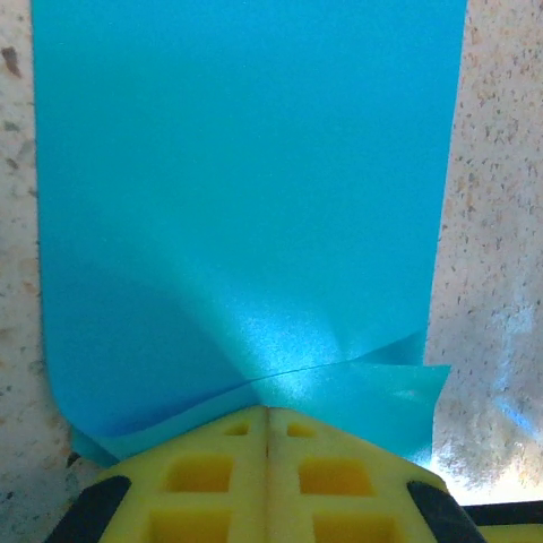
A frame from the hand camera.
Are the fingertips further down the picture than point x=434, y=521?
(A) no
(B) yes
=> A
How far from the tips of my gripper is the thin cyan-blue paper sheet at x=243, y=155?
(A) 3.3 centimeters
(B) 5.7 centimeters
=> B
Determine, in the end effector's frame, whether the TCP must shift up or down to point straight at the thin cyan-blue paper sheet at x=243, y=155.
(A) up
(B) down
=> A
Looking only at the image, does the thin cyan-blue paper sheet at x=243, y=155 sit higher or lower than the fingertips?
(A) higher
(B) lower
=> A
